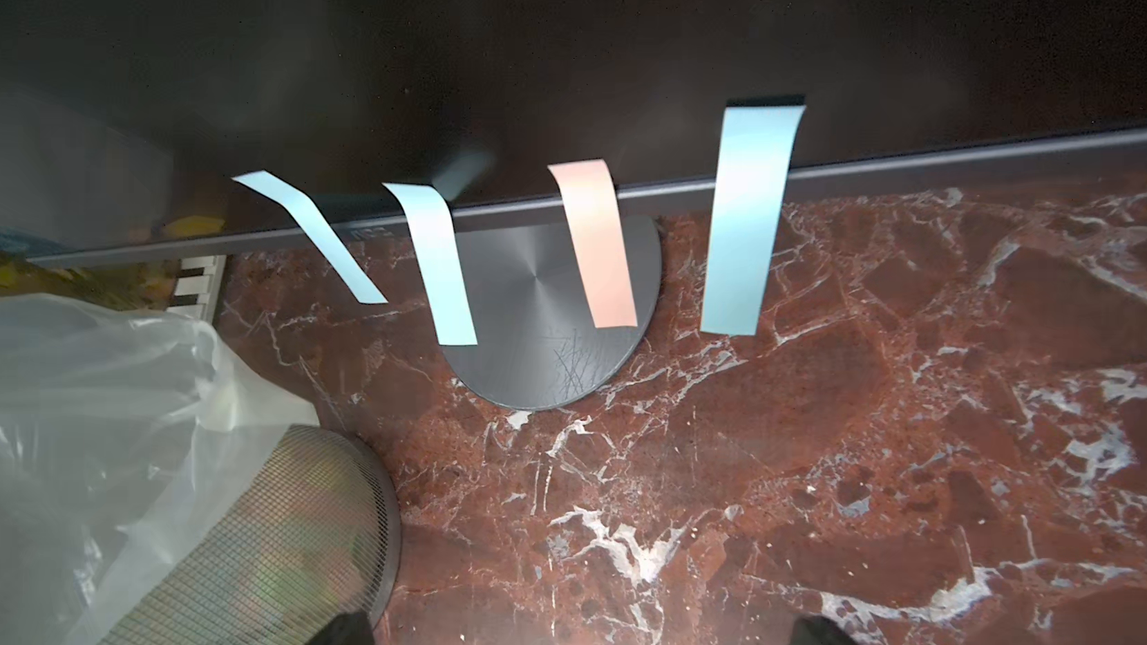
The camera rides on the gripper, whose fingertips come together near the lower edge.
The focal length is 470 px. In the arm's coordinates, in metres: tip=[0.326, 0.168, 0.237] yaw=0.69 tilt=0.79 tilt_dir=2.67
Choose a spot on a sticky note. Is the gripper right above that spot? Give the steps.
Sticky note: pixel (756, 129)
Spot straight below the gripper: (713, 537)
Error right in the picture ≈ 0.043 m
Error up in the picture ≈ 0.116 m
Picture right, in the arm's axes = (cos(yaw), sin(yaw)) = (cos(0.69), sin(0.69)) = (0.771, 0.637)
Picture up, in the arm's axes = (-sin(yaw), cos(yaw)) = (-0.637, 0.771)
Move = error right × picture right + error up × picture up = 0.043 × (0.771, 0.637) + 0.116 × (-0.637, 0.771) = (-0.041, 0.117) m
Goal = tip + move = (0.326, 0.168) + (-0.041, 0.117) = (0.285, 0.285) m
Distance to move = √((-0.041)² + 0.117²) = 0.124 m
Lined up (within 0.02 m)? 0.124 ≥ 0.02, so no
